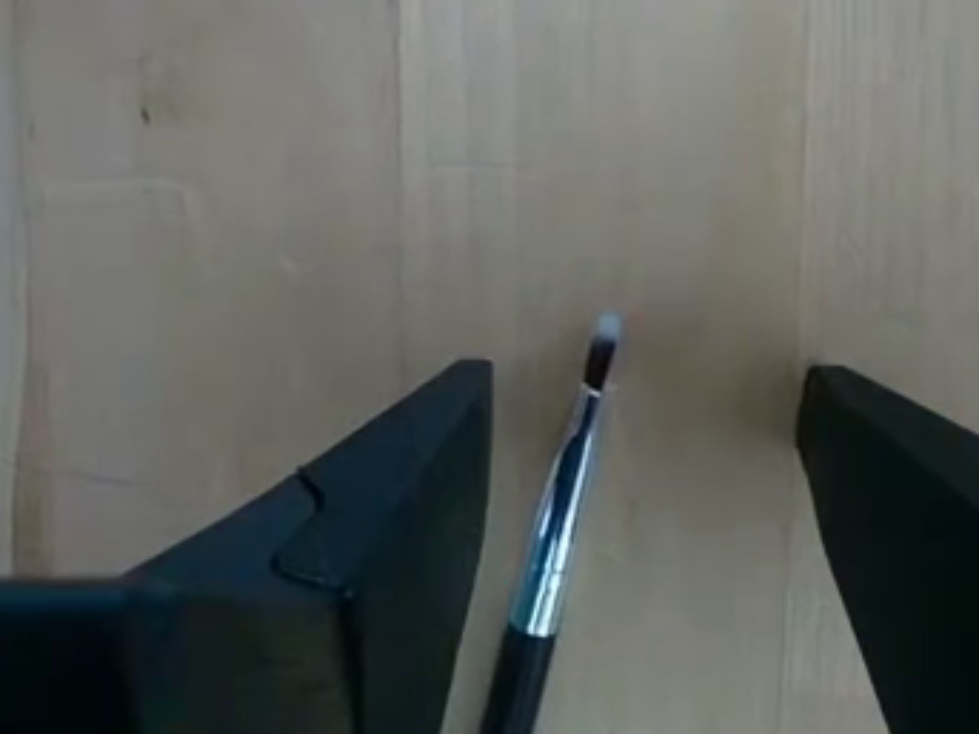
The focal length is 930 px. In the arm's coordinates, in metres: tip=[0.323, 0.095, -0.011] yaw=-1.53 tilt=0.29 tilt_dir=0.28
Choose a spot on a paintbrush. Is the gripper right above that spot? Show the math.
Paintbrush: at (560, 518)
Going straight down, the gripper lands at: (647, 399)
Offset right in the picture ≈ -0.011 m
Offset up in the picture ≈ -0.016 m
Picture right, in the arm's axes = (cos(yaw), sin(yaw)) = (cos(-1.53), sin(-1.53)) = (0.041, -0.999)
Picture up, in the arm's axes = (-sin(yaw), cos(yaw)) = (0.999, 0.041)
Move = offset right · picture right + offset up · picture up = -0.011 · (0.041, -0.999) + (-0.016) · (0.999, 0.041) = (-0.016, 0.010) m
New position = tip + move = (0.323, 0.095) + (-0.016, 0.010) = (0.307, 0.105) m
Length of the move = √((-0.016)² + 0.010²) = 0.019 m
Lined up (within 0.02 m)? 0.019 < 0.02, so yes
